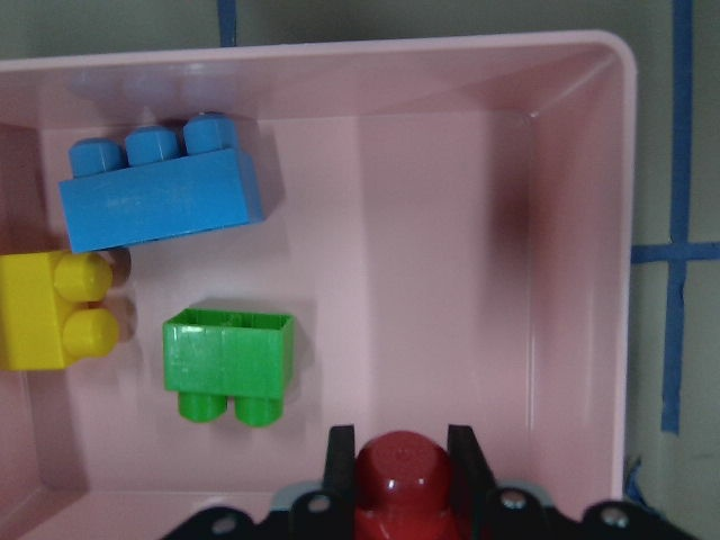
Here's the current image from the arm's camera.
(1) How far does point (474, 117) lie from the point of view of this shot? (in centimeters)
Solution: 28.2
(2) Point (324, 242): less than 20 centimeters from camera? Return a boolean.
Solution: False
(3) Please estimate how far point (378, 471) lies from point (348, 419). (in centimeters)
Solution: 17.4
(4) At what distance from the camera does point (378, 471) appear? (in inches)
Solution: 5.5
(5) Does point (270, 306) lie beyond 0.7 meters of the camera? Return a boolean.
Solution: False
